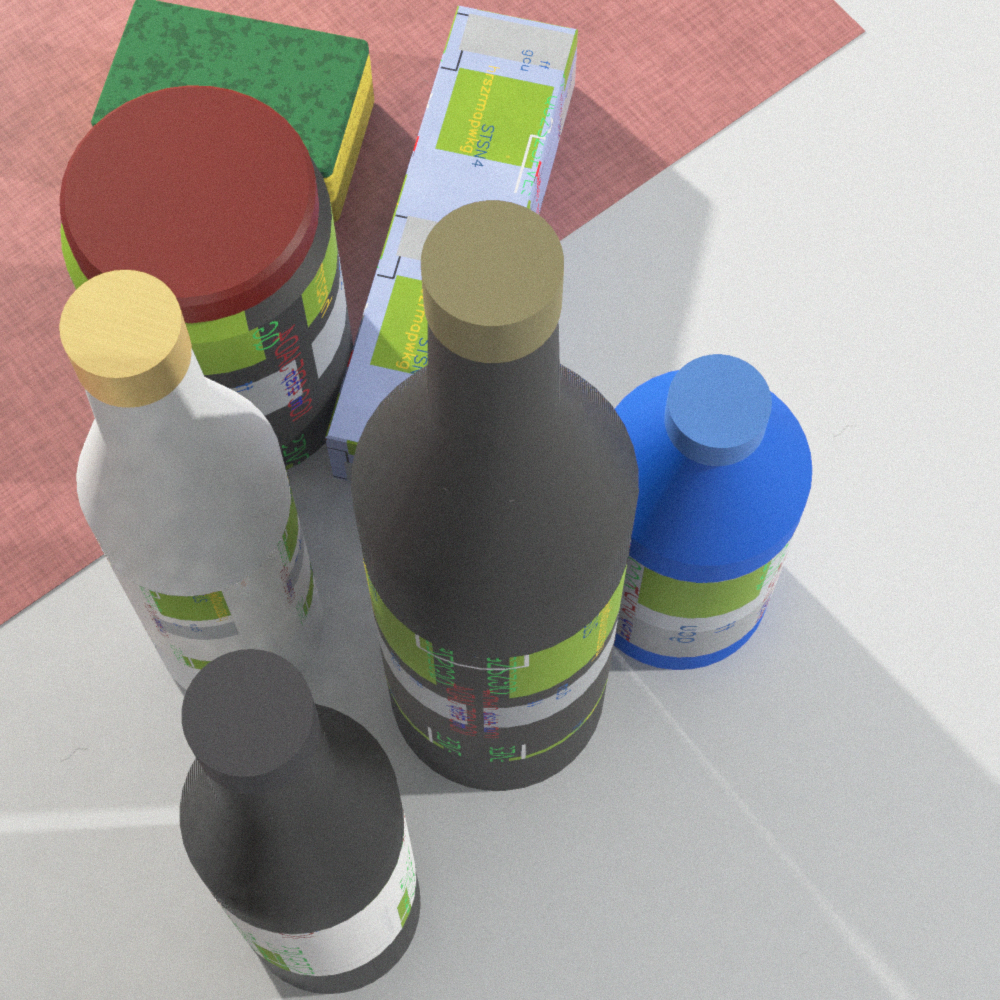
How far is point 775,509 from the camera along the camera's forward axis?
579 millimetres

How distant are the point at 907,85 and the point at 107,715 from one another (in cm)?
40.0

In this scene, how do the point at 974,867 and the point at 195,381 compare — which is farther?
the point at 974,867

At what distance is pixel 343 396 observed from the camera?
679mm

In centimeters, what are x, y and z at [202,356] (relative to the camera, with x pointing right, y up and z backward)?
(-9.4, 4.5, -60.7)

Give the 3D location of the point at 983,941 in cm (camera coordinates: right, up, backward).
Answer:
(16.2, -14.8, -64.3)

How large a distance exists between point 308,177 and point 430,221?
0.11m

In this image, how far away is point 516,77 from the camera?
2.395 ft

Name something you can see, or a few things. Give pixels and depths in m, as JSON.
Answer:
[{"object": "jar", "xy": [221, 244], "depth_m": 0.590}]

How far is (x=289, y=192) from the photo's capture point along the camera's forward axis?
0.60 metres

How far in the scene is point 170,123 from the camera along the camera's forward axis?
0.61 m

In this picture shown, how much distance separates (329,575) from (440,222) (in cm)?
30.7

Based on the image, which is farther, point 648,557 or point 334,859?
point 648,557

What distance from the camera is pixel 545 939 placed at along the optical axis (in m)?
0.64

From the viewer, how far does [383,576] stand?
505 mm

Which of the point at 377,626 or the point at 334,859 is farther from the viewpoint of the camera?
the point at 377,626

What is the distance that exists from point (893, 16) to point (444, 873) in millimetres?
395

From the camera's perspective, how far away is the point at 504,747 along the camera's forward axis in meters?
0.61
